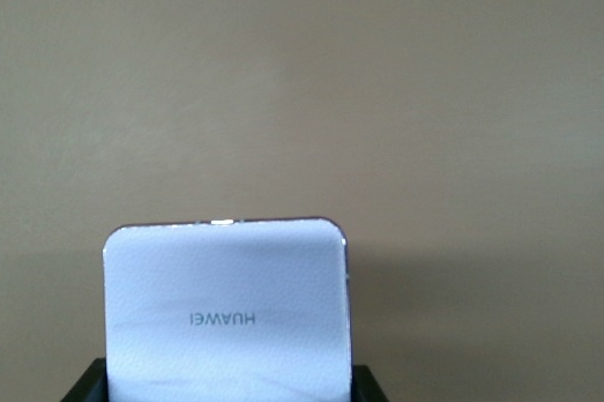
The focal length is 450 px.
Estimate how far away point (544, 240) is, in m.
0.254
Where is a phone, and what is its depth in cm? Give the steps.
Position in the image: (229, 317)
Edge pixels: (106, 359), (350, 353)
Size in the image = √((350 − 106)² + (359 − 353)²) = 244 px
Real size ≈ 7.6 cm
Distance from the camera = focal length × real size ÷ size in the image = 450 × 7.6 ÷ 244 = 14.0 cm
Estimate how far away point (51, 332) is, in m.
0.245
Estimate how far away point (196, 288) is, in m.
0.143
